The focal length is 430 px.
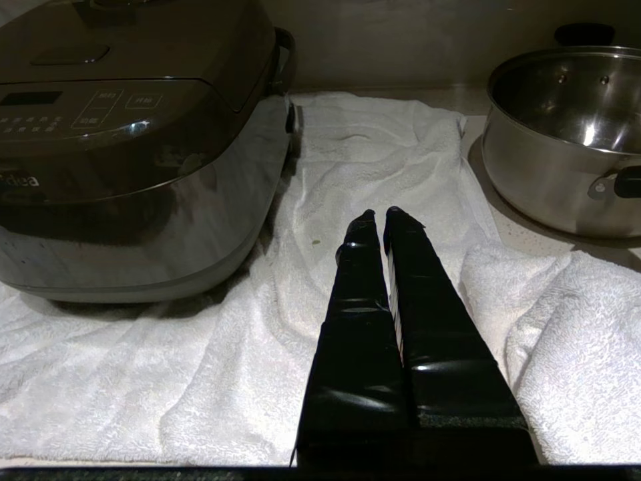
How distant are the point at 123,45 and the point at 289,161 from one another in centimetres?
23.3

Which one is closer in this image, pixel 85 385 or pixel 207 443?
pixel 207 443

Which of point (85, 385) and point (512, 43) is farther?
point (512, 43)

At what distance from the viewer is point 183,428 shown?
1.048 feet

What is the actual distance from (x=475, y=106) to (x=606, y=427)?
1.645 feet

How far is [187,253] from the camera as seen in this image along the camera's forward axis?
1.115 feet

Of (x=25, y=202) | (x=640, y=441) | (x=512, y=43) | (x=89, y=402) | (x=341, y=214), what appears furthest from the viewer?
(x=512, y=43)

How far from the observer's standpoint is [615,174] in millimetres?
358

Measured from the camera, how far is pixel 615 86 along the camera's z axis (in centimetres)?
50.3

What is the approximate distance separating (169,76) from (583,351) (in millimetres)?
336

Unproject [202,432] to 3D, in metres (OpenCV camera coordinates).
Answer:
(-0.085, 0.140, 0.316)

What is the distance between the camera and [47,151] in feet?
0.91

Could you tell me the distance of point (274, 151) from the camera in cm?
43.3

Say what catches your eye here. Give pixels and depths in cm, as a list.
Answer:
- rice cooker (98,146): 27.7 cm

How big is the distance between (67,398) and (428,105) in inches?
21.90

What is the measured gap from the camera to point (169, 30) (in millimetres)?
371

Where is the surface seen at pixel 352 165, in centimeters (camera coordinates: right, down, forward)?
(4.0, -9.3, 53.3)

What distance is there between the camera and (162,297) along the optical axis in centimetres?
36.7
